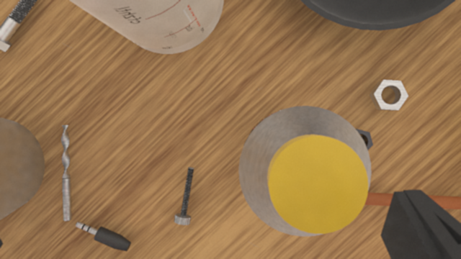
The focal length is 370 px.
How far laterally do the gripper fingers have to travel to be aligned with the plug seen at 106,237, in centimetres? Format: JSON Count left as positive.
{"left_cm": 6.1}
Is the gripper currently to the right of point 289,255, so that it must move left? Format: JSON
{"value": false}
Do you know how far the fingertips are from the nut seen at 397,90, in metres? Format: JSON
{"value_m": 0.160}
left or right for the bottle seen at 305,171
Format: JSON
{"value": "right"}
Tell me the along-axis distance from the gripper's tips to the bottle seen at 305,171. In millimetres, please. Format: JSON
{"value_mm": 22}
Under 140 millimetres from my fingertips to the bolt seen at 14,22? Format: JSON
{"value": false}
